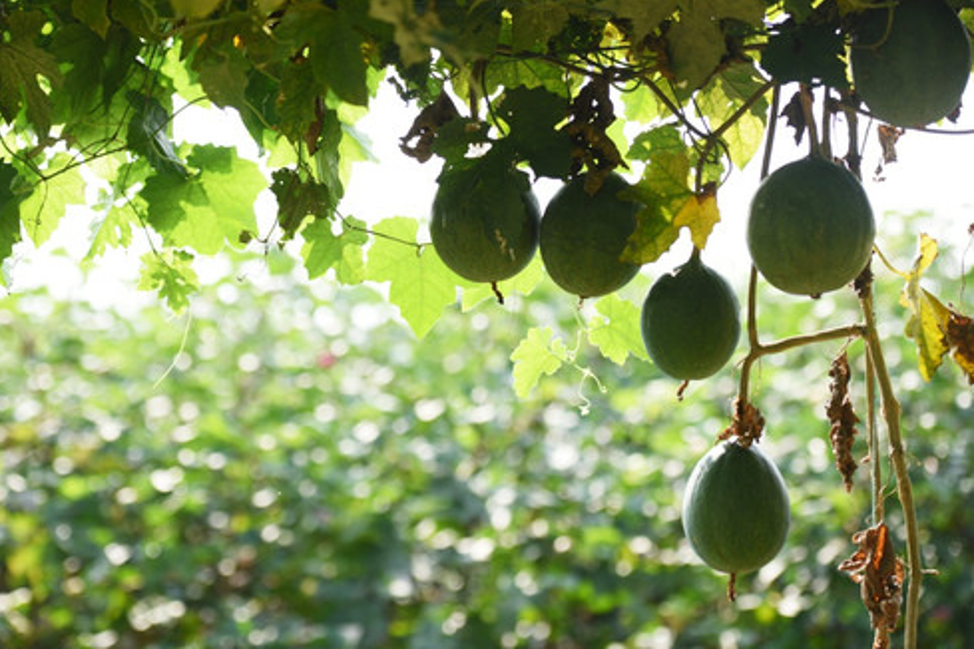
Input: nearer the camera? the large green gourd at (x=911, y=60) or the dried brown leaf at (x=843, y=419)
Output: The large green gourd is closest.
Input: How wide do my fingers need to spread to hold the gourd stem at (x=873, y=444)?
Output: Somewhere near 0.01 meters.
Input: How wide does the hand have to open to take the dried brown leaf at (x=843, y=419)?
Output: Something like 0.03 meters.
Input: What's the physical length of the yellowing leaf at (x=925, y=313)?
Output: I'd say 0.13 meters.
Input: From the round green fruit at (x=811, y=227), how far is the gourd stem at (x=873, y=444)?
Output: 0.36 meters or so.
Input: Kindly provide the distance between the dried brown leaf at (x=843, y=419) and the large green gourd at (x=911, y=60).
Output: 0.43 meters or so.
